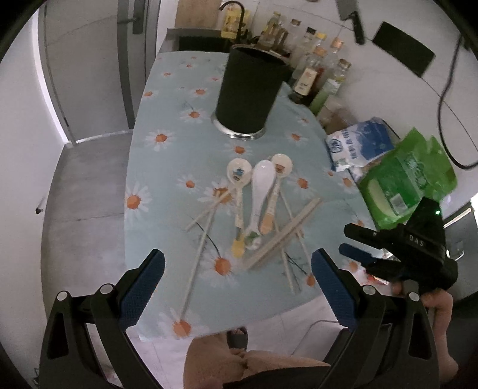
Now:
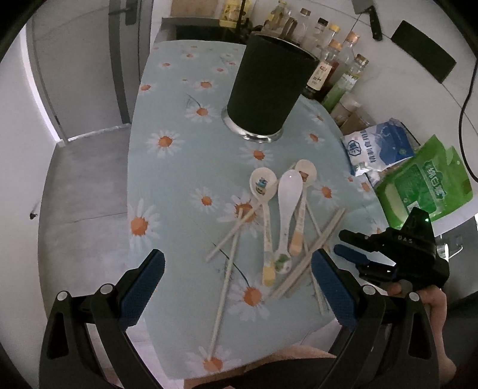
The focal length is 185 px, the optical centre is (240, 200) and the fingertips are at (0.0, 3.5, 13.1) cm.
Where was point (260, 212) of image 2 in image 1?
[235, 195]
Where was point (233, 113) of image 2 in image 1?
[219, 115]
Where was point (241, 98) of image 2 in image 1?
[226, 102]
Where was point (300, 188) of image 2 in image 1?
[273, 177]
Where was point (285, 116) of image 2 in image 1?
[265, 117]
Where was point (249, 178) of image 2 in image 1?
[227, 166]
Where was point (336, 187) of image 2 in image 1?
[314, 179]
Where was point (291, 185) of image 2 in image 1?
[264, 173]
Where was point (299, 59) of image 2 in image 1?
[274, 66]
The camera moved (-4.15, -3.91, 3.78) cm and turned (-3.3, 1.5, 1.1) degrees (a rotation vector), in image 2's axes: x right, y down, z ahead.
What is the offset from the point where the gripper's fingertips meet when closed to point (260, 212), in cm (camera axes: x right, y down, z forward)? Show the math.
Match in image 1: (235, 195)
Lens distortion: small
Without the rotation = (235, 195) rotated by (3.3, -1.5, -1.1) degrees = (230, 184)
Disparity in x = 230 - 260 = -30 px
Pixels from centre = 230 - 240 = -10 px
Depth = (focal length × move right - pixels from centre × move ahead) / disparity = (185 × (-4.15) - (-10) × 3.78) / (-30) = (-767.75 - (-37.8)) / (-30) = -729.95 / (-30) = 24.3 cm
Right of the camera = (x - centre x) × depth / focal length = (260 - 240) × 24.3 / 185 = 2.6 cm
Down from the camera = (y - centre y) × depth / focal length = (212 - 200) × 24.3 / 185 = 1.6 cm
From the fingertips = (right, down, depth) - fingertips = (2.6, 1.6, 24.3) - (0.0, 3.5, 13.1) = (2.6, -1.9, 11.2) cm
Between the fingers? no
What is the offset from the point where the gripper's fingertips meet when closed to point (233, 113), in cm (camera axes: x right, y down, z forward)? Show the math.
Match in image 1: (219, 115)
Lens distortion: too large to triangulate
Depth ≈ 28.5 cm
Right of the camera ≈ -1.2 cm
Down from the camera ≈ -14.4 cm
From the fingertips = (right, down, depth) - fingertips = (-1.2, -14.4, 28.5) - (0.0, 3.5, 13.1) = (-1.2, -17.9, 15.4) cm
Between the fingers? no
